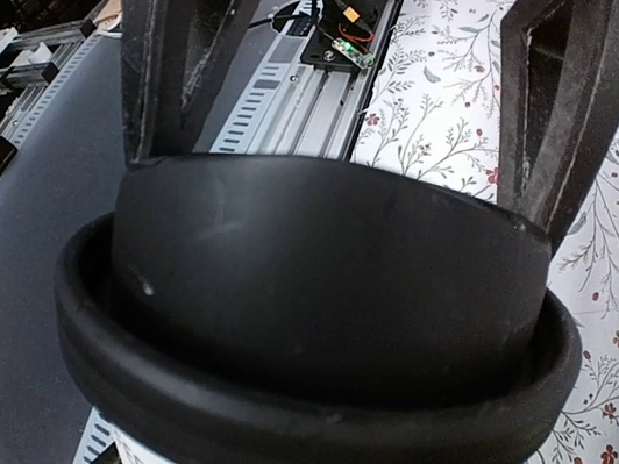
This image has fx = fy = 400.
Pixel (75,140) sits 44.0 cm from the camera.
Looking through the camera, pixel (327,134) is about 37.3 cm away.
The z-distance from the camera to pixel (0,304) is 35.0 cm.
The scene depth at pixel (503,108) is 8.7 cm.
For pixel (531,31) versus pixel (14,280), the deeper object is pixel (14,280).
Pixel (536,169) has a depth from the camera of 6.4 cm.
